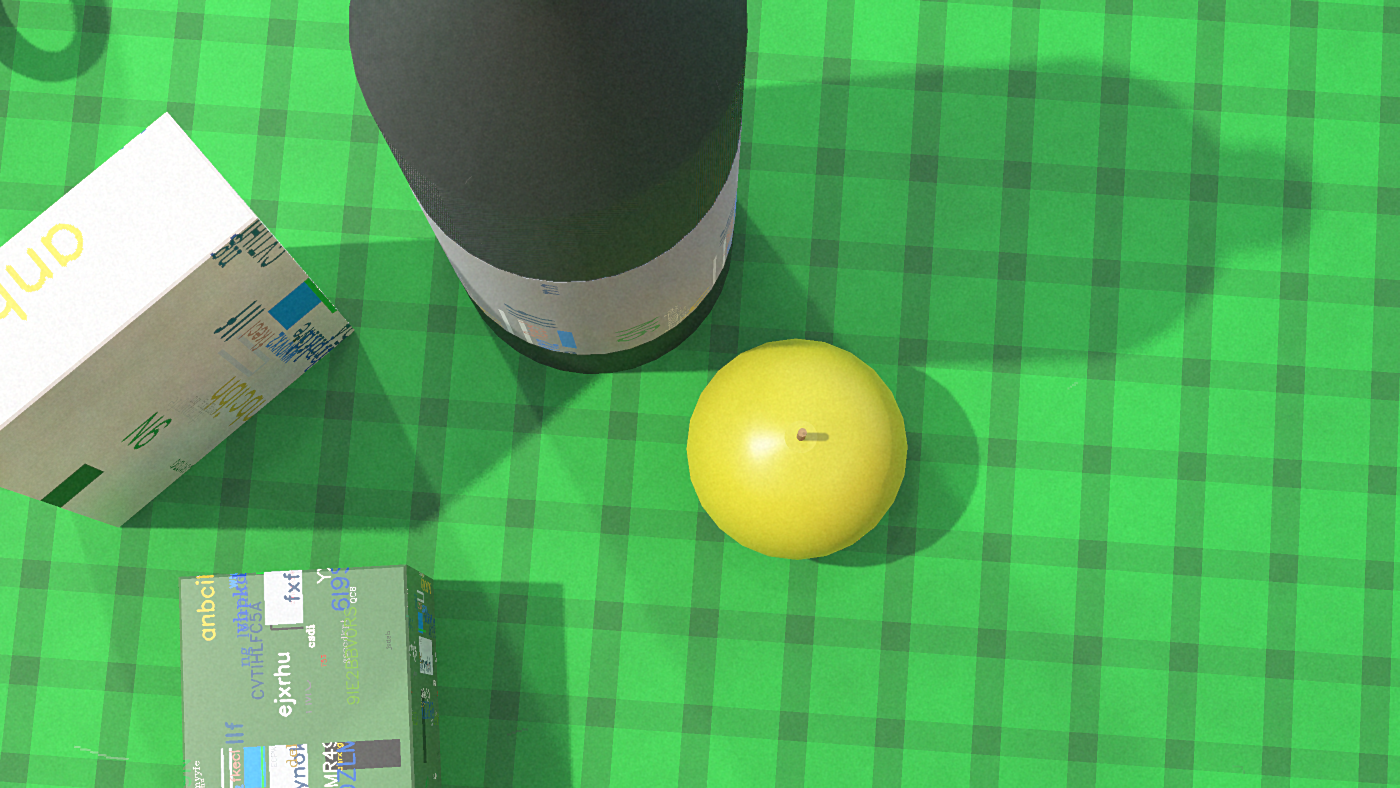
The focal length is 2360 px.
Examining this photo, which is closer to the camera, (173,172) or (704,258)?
(173,172)

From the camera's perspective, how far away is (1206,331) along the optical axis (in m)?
0.746

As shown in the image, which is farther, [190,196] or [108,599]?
[108,599]

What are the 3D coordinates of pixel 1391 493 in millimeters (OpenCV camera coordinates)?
(216, 31, 738)

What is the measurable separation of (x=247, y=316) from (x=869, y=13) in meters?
0.235

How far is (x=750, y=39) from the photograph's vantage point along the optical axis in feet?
2.490

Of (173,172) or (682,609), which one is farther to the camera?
(682,609)

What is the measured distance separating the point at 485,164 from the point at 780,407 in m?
0.199

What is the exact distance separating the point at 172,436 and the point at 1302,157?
1.191ft

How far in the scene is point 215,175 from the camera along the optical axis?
581 mm

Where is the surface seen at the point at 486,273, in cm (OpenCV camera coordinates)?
(-5.5, -3.1, 60.9)

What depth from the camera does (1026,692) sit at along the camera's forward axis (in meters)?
0.730

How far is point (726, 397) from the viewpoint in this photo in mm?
690

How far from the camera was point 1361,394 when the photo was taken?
74.3cm

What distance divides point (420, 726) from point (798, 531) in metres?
0.123

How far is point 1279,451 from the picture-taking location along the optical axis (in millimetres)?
740

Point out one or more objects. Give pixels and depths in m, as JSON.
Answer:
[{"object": "box", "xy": [144, 329], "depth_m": 0.589}]

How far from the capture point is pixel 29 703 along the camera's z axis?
729mm
